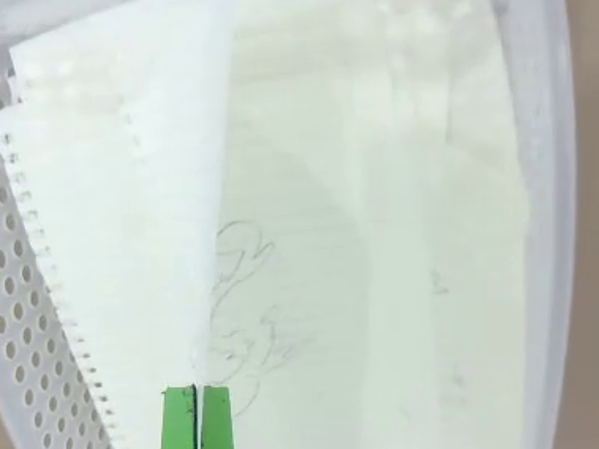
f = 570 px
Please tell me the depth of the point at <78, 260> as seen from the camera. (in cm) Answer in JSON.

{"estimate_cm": 22.1}

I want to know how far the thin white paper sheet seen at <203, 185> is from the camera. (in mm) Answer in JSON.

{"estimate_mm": 203}

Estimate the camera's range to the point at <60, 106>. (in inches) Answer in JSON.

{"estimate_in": 7.9}

